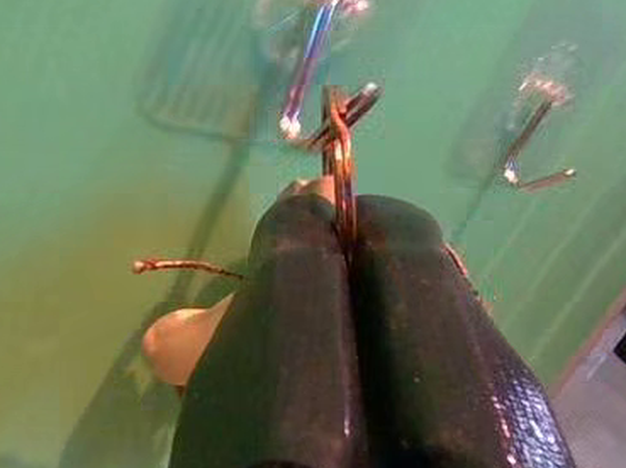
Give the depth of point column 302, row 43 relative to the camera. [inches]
4.2 inches
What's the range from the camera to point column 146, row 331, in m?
0.120 metres
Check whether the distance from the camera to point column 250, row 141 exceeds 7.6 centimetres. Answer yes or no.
Yes
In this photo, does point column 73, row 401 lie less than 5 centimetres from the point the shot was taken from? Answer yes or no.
No
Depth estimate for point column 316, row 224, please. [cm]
9.2 centimetres
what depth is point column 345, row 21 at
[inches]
4.3 inches
